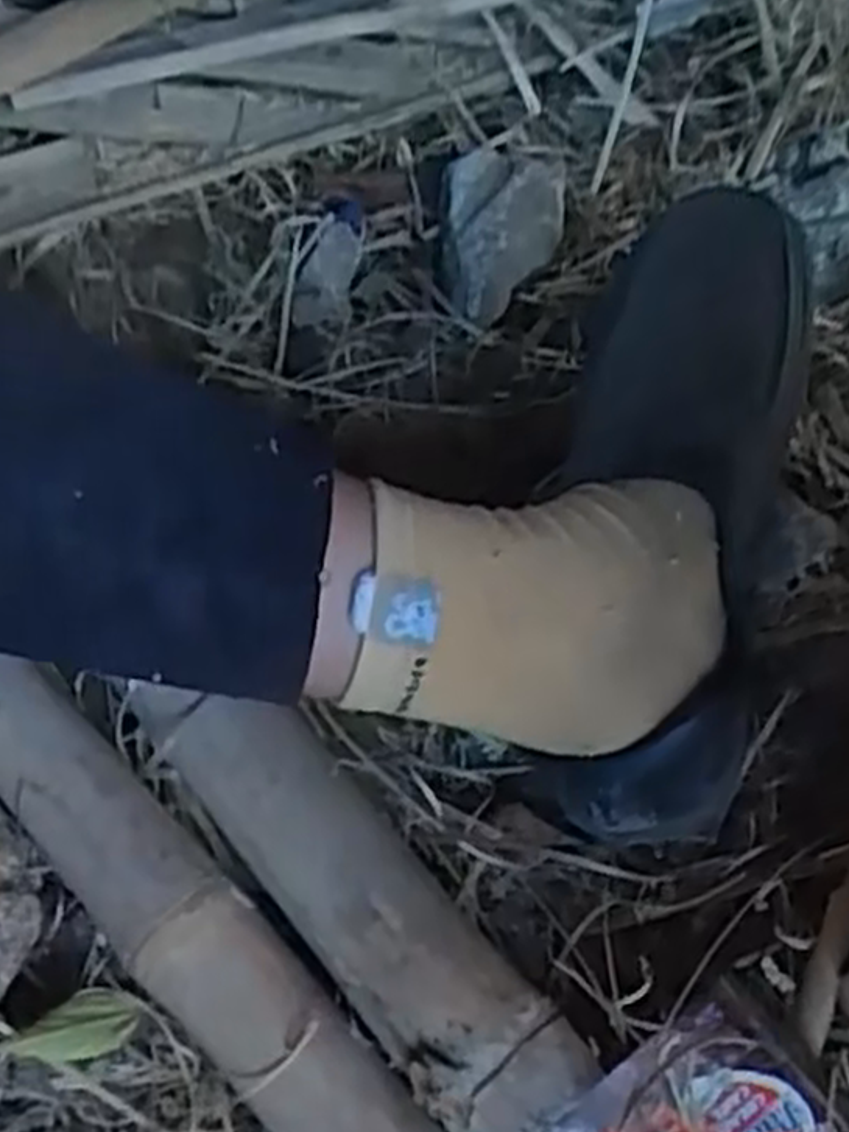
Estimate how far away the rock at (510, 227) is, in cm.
62.4
